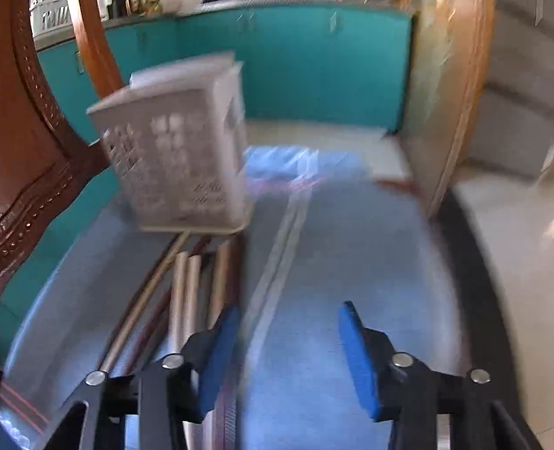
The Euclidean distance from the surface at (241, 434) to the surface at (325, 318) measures 4.1 in.
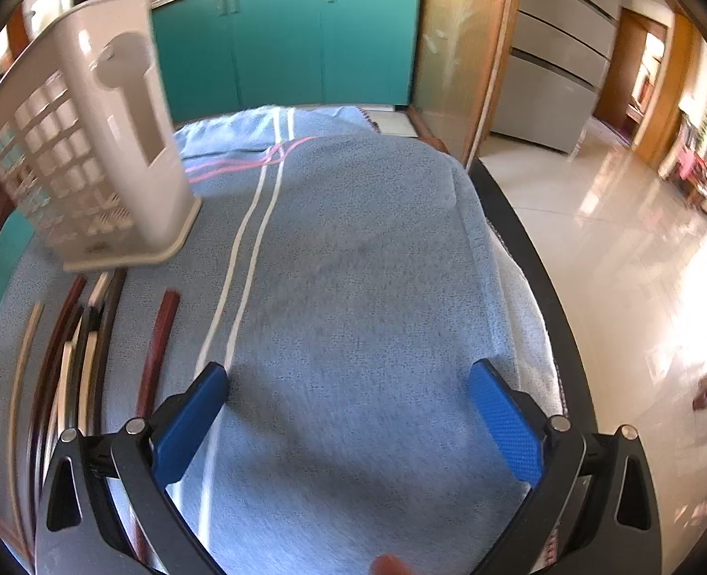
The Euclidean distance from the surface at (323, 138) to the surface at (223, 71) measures 53.3 in.
